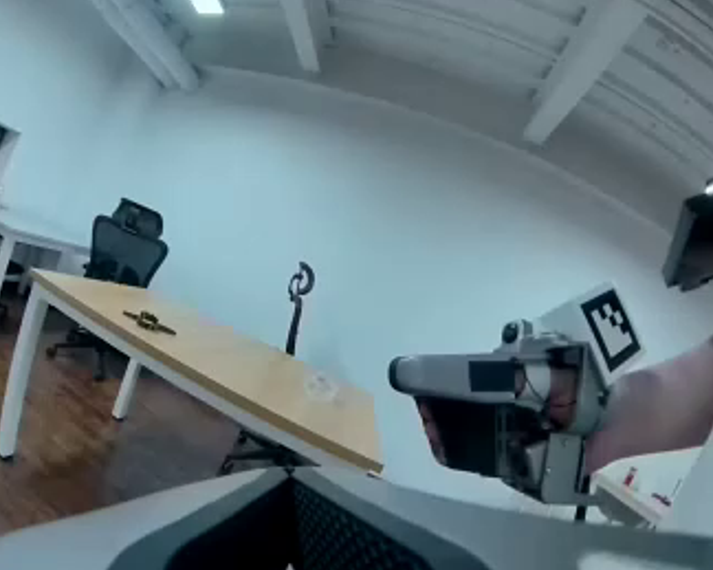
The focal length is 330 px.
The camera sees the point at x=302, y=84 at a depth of 2.23m.
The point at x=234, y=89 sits 2.30m from the camera.
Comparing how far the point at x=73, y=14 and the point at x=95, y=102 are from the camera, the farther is the point at x=95, y=102.
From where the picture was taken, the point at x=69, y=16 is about 1.45m away.
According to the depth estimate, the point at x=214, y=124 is 2.27m from the camera.
